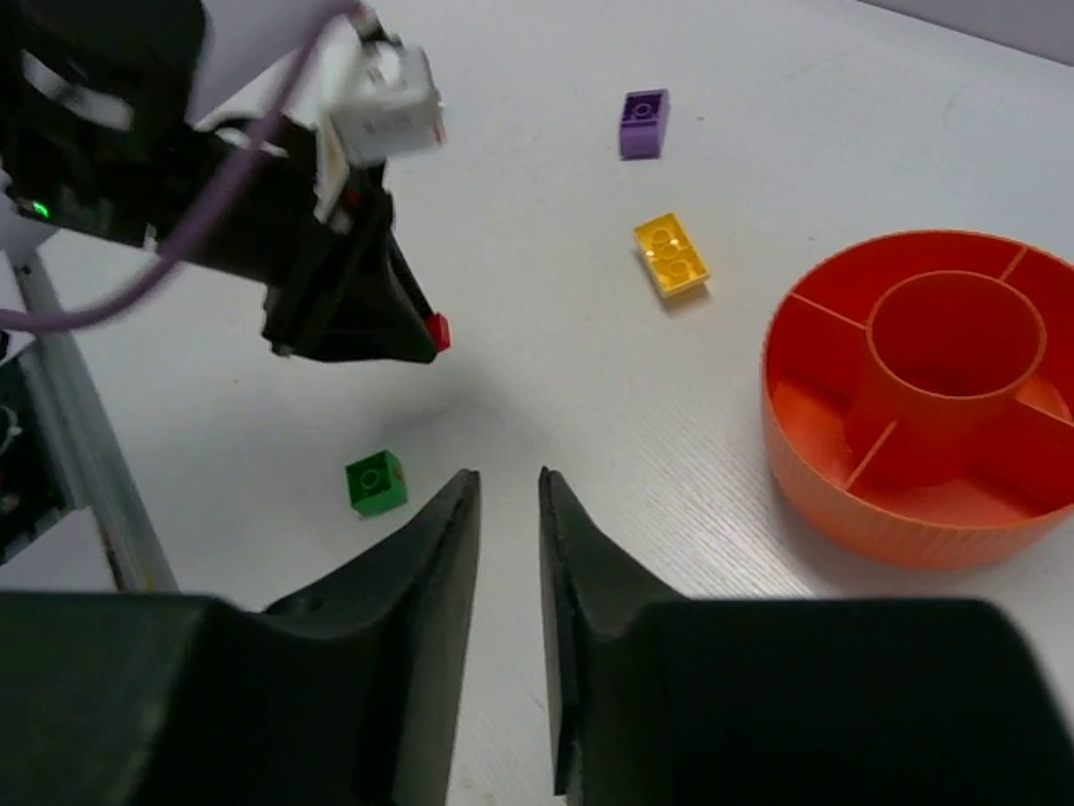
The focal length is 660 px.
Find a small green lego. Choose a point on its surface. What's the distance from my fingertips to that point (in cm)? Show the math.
Where the fingertips would meet: pixel (509, 486), depth ≈ 14.9 cm
Small green lego: pixel (375, 479), depth ≈ 44.1 cm
Ahead = object depth - fingertip depth = 44.1 - 14.9 = 29.2 cm
Right of the fingertips ≈ -10.3 cm
Down from the fingertips ≈ 2.8 cm
Distance = √(ahead² + right² + down²) = √(29.2² + (-10.3)² + 2.8²) = 31.1 cm
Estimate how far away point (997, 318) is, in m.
0.273
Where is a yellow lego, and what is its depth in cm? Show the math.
Pixel: (677, 267)
Edges: (649, 264), (690, 245)
Size in the image = √((690 - 649)² + (264 - 245)²) = 45 px
Real size ≈ 3.1 cm
Distance from the camera = focal length · real size / size in the image = 660 · 3.1 / 45 = 45.5 cm
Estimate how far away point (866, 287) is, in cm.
34.2
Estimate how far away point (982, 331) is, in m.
0.283
